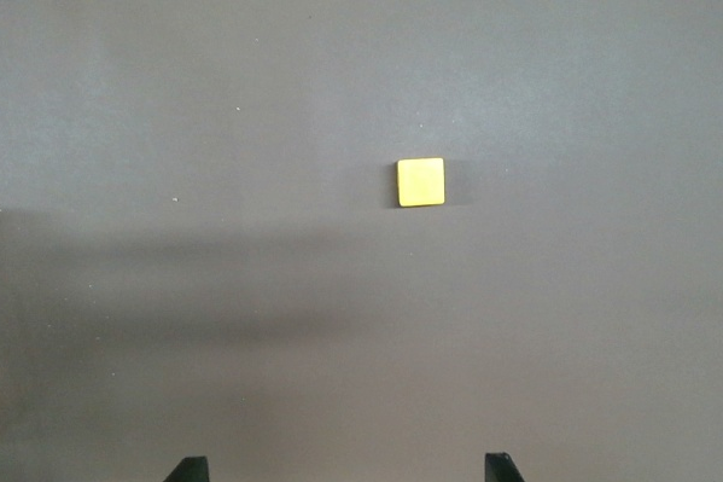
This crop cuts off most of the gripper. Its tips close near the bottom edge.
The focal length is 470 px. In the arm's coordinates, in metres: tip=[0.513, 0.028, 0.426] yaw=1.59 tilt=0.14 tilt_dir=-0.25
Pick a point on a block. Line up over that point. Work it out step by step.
Block: at (419, 175)
Spot straight below the gripper: (378, 254)
Gap right in the picture ≈ 0.047 m
Gap up in the picture ≈ 0.096 m
Picture right, in the arm's axes = (cos(yaw), sin(yaw)) = (cos(1.59), sin(1.59)) = (-0.019, 1.000)
Picture up, in the arm's axes = (-sin(yaw), cos(yaw)) = (-1.000, -0.019)
Move = gap right × picture right + gap up × picture up = 0.047 × (-0.019, 1.000) + 0.096 × (-1.000, -0.019) = (-0.097, 0.045) m
Target = tip + move = (0.513, 0.028) + (-0.097, 0.045) = (0.416, 0.073) m
Distance to move = √((-0.097)² + 0.045²) = 0.107 m
Lined up before the move (within 0.02 m)? 0.107 ≥ 0.02, so no
